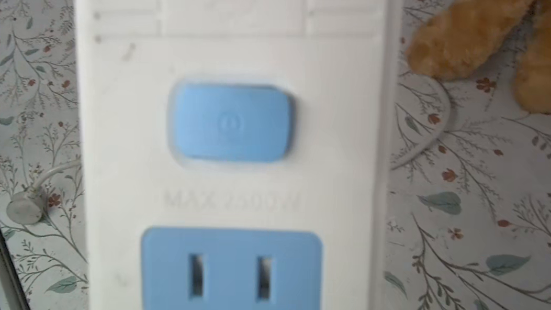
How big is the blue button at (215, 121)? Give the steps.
Real size ≈ 2.1 cm
Edges: (171, 120), (291, 125)
Size in the image = √((291 − 171)² + (125 − 120)²) = 120 px
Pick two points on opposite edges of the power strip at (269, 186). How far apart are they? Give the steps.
Real size ≈ 5.4 cm
Edges: (87, 191), (385, 184)
Size in the image = √((385 − 87)² + (191 − 184)²) = 298 px
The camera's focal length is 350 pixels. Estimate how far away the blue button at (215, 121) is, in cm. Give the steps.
Distance = focal length × real size ÷ size in the image = 350 × 2.1 ÷ 120 = 6.1 cm
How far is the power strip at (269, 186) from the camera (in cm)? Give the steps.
Distance = focal length × real size ÷ size in the image = 350 × 5.4 ÷ 298 = 6.3 cm
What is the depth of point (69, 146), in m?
0.43
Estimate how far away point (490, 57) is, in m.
0.36
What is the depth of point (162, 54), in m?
0.06
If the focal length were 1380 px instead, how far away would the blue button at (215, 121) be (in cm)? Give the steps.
Distance = focal length × real size ÷ size in the image = 1380 × 2.1 ÷ 120 = 24.1 cm
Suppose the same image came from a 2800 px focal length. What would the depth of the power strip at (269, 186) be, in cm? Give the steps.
Distance = focal length × real size ÷ size in the image = 2800 × 5.4 ÷ 298 = 50.7 cm
